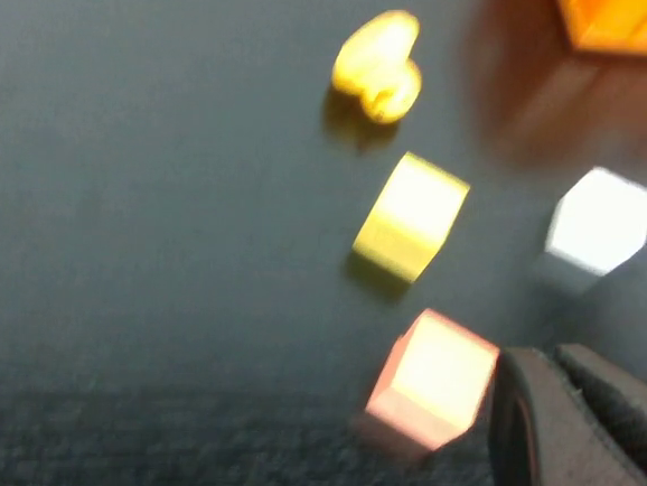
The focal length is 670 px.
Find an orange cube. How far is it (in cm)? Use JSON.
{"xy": [429, 391], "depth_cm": 27.7}
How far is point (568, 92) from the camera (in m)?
0.430
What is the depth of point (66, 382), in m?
0.295
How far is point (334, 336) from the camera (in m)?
0.325
